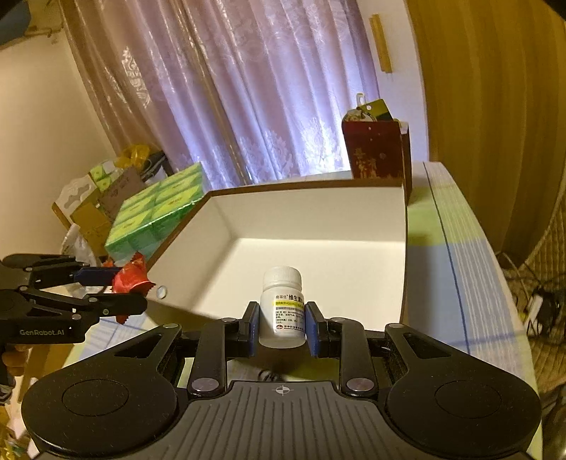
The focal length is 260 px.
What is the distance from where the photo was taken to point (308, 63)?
3.674 feet

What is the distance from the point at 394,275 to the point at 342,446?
0.349 metres

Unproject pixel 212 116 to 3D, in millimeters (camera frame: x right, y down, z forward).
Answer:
(-402, -728, 1352)

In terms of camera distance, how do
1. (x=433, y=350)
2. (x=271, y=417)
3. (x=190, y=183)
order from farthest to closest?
(x=190, y=183) > (x=433, y=350) > (x=271, y=417)

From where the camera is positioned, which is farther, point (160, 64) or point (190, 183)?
point (160, 64)

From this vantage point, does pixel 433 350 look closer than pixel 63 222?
Yes

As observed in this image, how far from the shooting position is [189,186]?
578 millimetres

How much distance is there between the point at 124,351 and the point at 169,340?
1.6cm

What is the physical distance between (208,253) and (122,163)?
133.0 cm

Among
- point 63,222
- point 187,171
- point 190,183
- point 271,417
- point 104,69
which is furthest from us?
point 104,69

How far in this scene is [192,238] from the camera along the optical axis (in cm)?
43.6

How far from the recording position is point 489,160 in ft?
1.635

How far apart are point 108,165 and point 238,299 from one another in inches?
53.18

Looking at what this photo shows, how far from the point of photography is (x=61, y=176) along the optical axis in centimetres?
124.6

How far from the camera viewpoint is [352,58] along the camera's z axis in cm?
104.9

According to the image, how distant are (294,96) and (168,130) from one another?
826 millimetres

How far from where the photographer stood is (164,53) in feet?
3.644

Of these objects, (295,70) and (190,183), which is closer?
(190,183)

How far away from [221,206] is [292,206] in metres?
0.144

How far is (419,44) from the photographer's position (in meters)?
0.377

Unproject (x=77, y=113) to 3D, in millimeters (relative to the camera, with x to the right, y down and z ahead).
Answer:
(-1481, -937, 1292)

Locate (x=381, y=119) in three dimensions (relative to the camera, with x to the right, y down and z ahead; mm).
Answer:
(168, -212, 395)

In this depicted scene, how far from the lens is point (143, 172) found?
4.536 ft
